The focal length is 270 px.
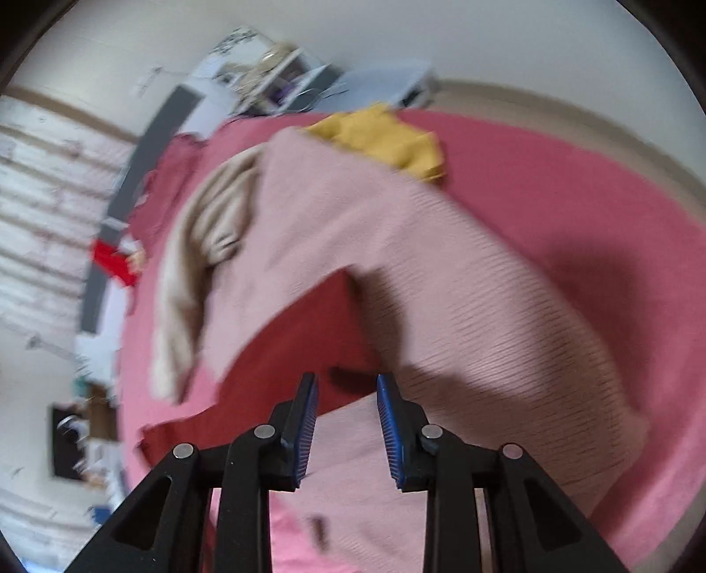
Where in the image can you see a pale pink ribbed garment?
(441, 264)

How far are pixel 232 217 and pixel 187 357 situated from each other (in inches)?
8.50

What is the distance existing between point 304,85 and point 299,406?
1.597m

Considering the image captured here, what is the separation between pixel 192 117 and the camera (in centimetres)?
113.9

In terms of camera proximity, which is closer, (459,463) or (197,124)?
(459,463)

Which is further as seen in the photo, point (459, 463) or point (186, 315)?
point (186, 315)

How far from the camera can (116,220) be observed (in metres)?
1.233

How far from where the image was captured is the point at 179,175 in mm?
1111

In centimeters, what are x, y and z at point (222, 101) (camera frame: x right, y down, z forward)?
(-73.1, -122.0, 115.9)

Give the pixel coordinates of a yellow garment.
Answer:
[388,136]

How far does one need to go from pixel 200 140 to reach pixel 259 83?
460 mm

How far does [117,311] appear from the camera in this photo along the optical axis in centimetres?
151.8

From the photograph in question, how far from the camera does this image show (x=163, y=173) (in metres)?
1.126

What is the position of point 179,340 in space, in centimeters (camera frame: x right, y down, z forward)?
(-24.8, 4.7, 35.7)

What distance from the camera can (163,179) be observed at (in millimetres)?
1131

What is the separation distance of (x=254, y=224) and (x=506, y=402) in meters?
0.316

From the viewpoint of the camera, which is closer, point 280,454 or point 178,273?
point 280,454

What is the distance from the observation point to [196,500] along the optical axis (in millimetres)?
52

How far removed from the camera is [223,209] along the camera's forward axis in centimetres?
32.7
